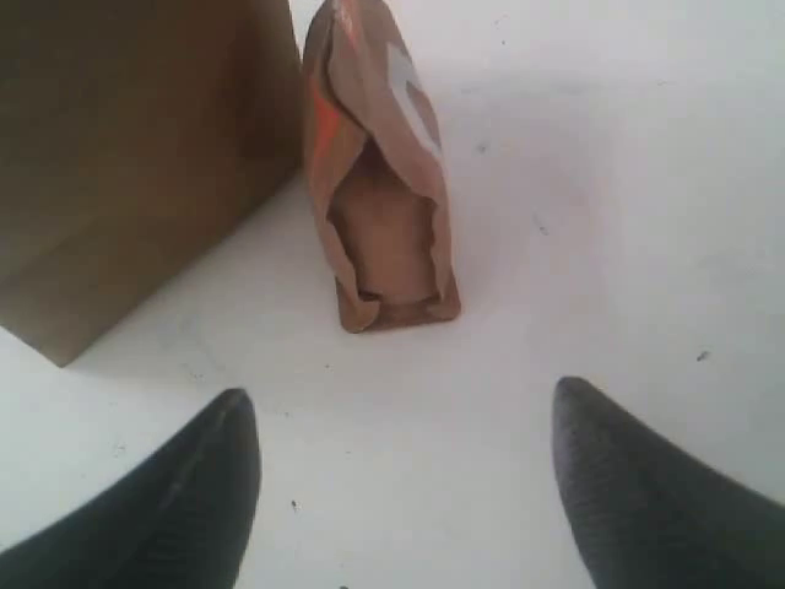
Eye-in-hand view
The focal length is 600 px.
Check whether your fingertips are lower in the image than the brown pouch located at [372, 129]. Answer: Yes.
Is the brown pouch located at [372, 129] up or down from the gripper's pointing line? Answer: Up.
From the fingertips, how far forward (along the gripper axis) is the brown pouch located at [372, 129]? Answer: Approx. 12cm.
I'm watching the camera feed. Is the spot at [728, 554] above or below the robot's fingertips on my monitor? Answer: Below.
